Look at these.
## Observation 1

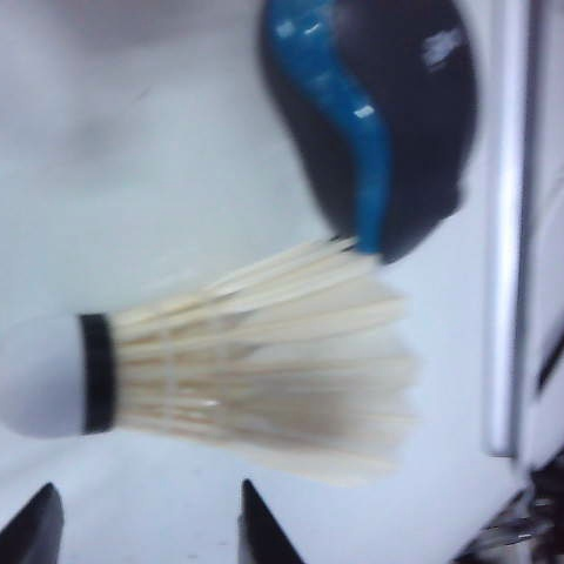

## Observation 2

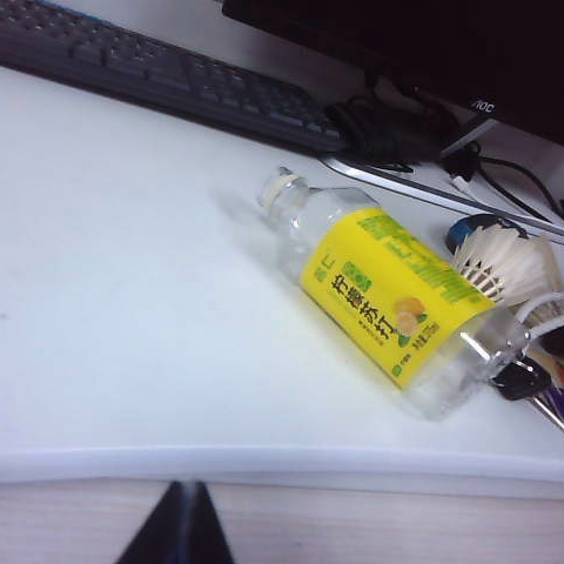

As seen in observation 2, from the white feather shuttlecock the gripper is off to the left.
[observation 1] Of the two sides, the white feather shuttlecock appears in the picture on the left.
